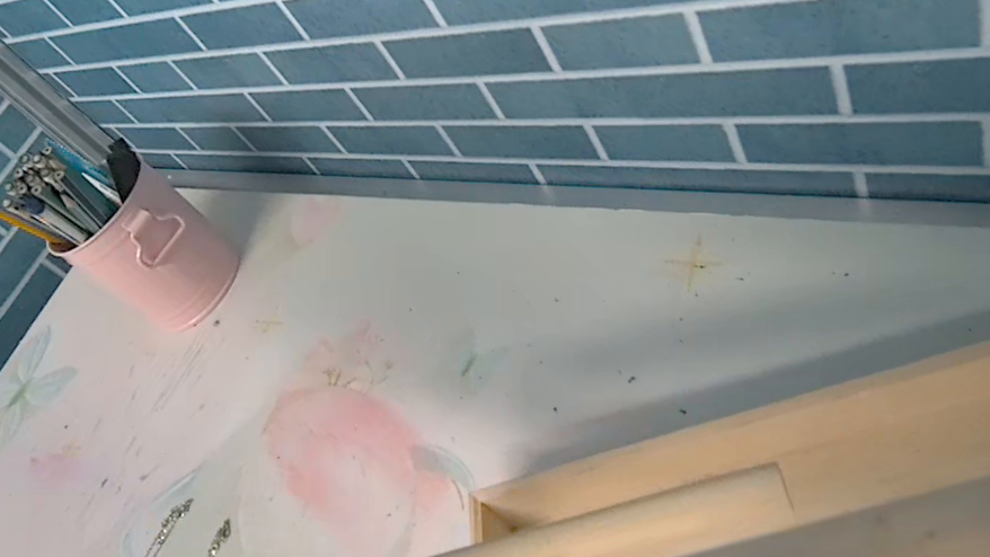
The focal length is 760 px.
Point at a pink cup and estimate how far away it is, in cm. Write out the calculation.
Position in the image: (162, 257)
Edges: (113, 217), (215, 306)
Span in the image = sqrt((215 - 113)^2 + (306 - 217)^2) = 135 px
Real span ≈ 11.2 cm
Depth = focal length * real span / span in the image = 760 * 11.2 / 135 = 63.1 cm
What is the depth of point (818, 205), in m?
0.443
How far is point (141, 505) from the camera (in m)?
0.543
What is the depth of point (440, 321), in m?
0.515
